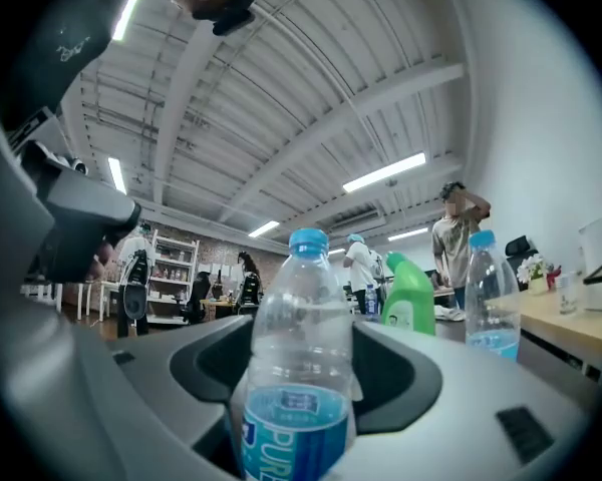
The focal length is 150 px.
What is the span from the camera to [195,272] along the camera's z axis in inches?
139.57

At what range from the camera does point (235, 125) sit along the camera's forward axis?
1.797 m

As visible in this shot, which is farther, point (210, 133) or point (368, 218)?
point (368, 218)

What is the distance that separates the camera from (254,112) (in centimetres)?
164.4

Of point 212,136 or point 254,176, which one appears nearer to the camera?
point 212,136

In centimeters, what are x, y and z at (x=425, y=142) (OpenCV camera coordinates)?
(204.9, -165.5, 183.7)

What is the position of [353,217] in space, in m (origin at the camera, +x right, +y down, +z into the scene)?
(1.439, -0.626, 4.005)

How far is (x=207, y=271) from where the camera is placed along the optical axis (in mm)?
3803

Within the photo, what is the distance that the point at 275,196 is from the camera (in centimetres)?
347.0

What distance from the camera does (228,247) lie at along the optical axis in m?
4.459

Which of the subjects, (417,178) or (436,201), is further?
(436,201)

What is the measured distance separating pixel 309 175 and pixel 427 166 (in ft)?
7.517

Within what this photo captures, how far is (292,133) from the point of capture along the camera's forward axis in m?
1.977

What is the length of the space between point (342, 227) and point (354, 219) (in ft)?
1.415

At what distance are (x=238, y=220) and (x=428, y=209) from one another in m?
5.462

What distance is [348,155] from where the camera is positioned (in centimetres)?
230.8

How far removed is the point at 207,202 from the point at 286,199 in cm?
205.3

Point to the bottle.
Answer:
(296, 389)
